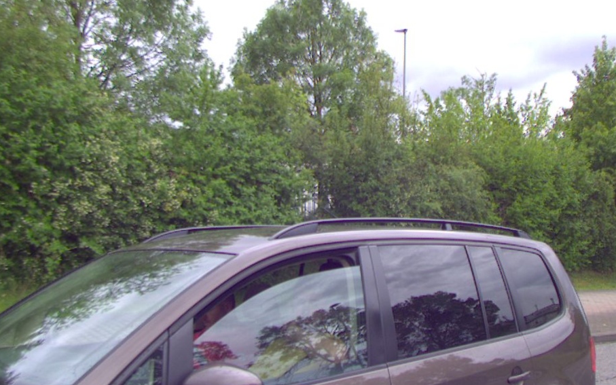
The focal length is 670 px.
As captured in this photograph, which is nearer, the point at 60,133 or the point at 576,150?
the point at 60,133

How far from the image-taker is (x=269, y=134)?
1737 cm

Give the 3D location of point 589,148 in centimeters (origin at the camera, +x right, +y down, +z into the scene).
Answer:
(1026, -155, 2427)

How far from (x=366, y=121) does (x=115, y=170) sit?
27.3ft

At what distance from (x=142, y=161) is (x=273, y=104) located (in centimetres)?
464

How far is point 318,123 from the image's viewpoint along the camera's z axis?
22.0 metres

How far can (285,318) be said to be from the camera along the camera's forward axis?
3939mm

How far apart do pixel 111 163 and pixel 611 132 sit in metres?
20.8

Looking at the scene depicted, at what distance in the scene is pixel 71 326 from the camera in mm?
3375

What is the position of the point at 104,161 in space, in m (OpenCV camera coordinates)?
(-4.13, -0.59, 14.04)

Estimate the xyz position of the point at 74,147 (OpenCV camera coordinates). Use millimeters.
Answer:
(-4530, -818, 13429)

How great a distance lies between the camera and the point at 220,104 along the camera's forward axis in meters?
16.4

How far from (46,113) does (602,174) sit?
20.7 meters

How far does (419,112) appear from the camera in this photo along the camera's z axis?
22.5 metres

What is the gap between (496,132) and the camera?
895 inches

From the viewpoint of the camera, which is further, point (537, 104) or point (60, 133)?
point (537, 104)

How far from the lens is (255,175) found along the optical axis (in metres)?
16.5

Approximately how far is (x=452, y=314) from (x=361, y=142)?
645 inches

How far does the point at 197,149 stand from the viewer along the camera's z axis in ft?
50.6

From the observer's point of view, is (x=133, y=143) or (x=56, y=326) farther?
(x=133, y=143)

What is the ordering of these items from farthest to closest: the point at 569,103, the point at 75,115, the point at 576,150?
the point at 569,103, the point at 576,150, the point at 75,115

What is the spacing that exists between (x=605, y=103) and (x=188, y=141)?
2064 centimetres

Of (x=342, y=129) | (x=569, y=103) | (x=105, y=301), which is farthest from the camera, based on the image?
(x=569, y=103)
